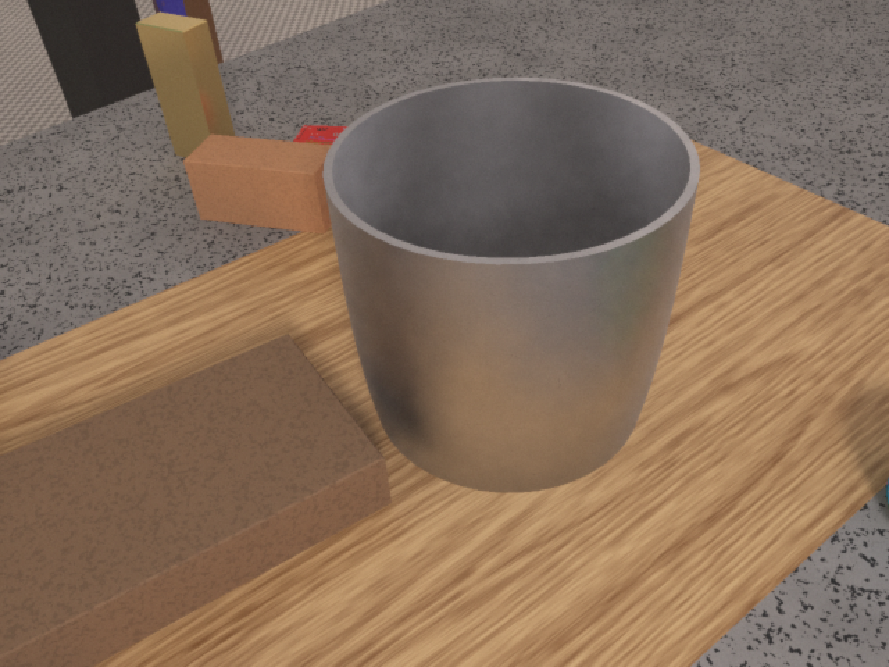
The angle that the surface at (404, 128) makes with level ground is 90°.
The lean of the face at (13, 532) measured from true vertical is 90°.
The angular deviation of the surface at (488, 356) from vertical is 1°.
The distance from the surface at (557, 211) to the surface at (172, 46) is 32 centimetres.
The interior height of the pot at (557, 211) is 13 centimetres.
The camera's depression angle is 41°.
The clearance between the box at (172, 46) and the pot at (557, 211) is 25 centimetres.
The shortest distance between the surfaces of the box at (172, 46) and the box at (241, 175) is 4 centimetres.
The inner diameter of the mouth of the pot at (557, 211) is 15 centimetres.
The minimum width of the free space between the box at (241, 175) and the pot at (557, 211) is 11 centimetres.
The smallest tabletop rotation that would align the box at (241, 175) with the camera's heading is 72°.
